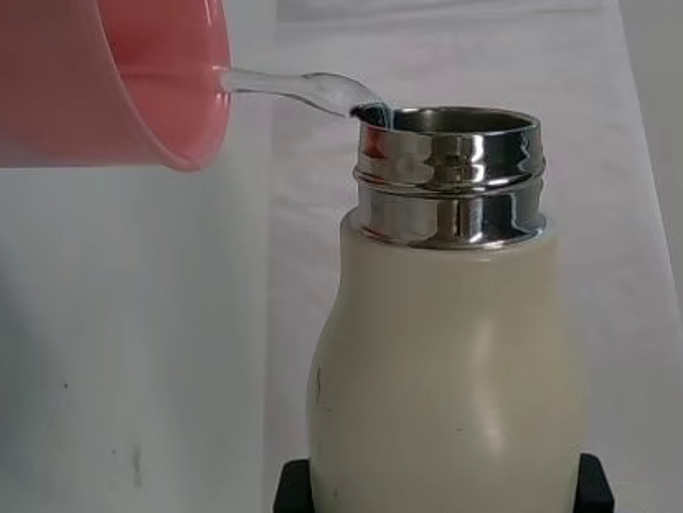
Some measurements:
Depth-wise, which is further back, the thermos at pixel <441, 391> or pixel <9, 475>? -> Pixel <9, 475>
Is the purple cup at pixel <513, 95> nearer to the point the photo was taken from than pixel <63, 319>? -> I can't tell, because I don't see any purple cup.
